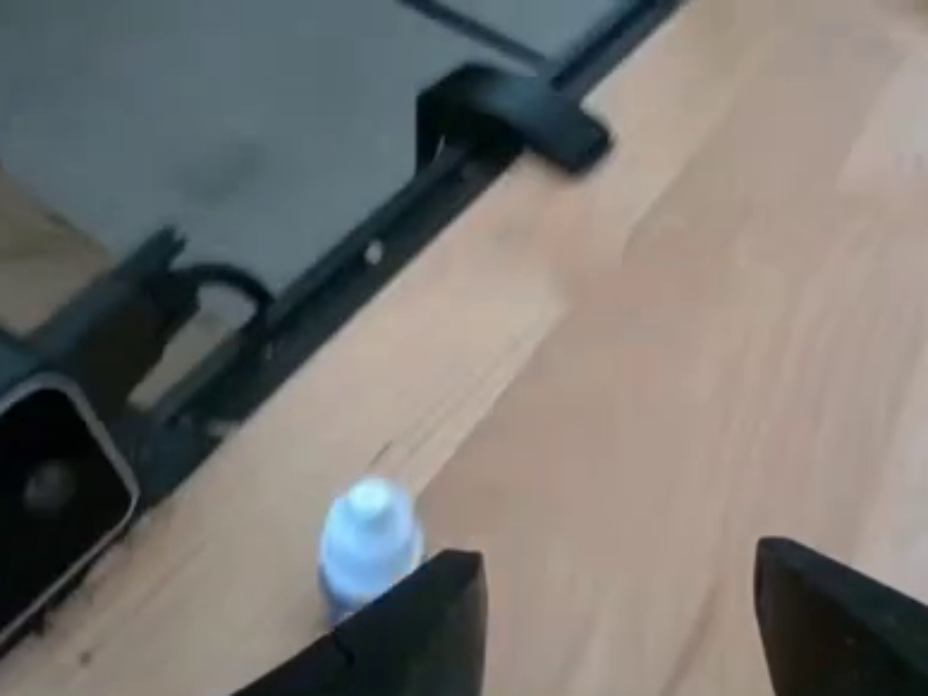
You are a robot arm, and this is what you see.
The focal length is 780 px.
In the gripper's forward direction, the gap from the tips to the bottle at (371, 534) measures 0.6 inches.
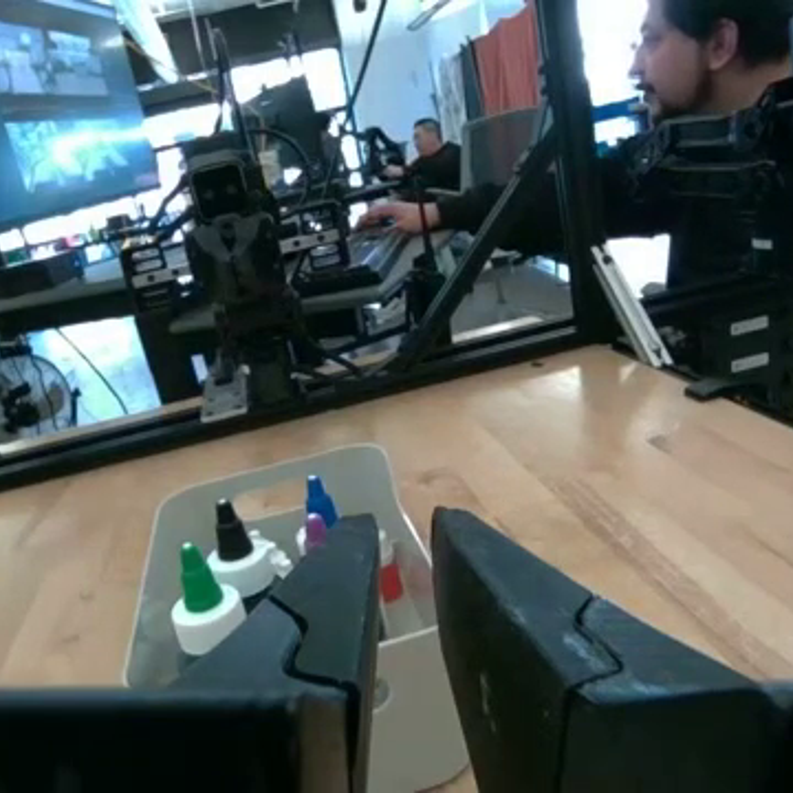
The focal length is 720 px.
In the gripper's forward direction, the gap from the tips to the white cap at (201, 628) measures 5.1 inches.
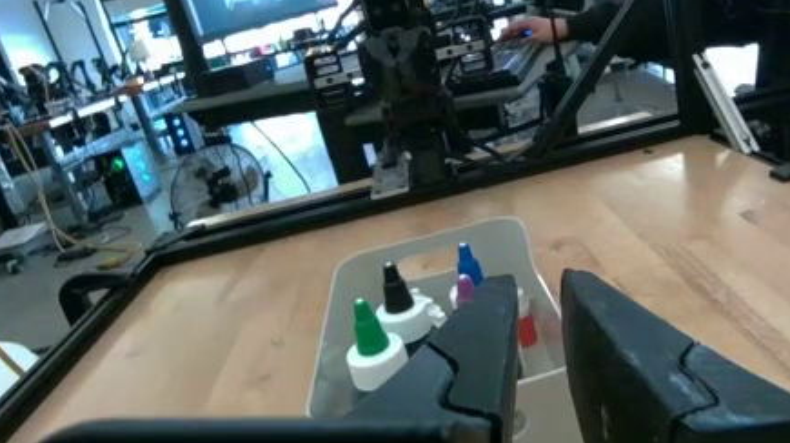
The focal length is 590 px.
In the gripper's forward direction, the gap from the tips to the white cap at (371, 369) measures 5.1 inches.
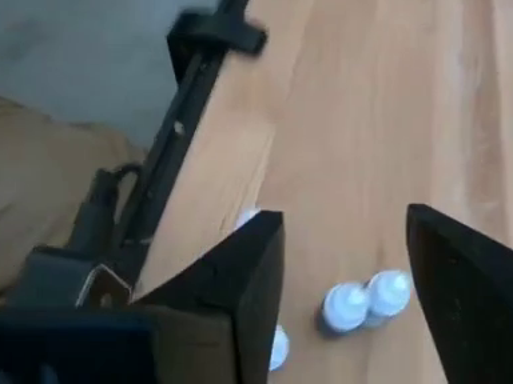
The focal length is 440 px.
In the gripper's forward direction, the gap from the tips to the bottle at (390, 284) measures 1.9 inches.
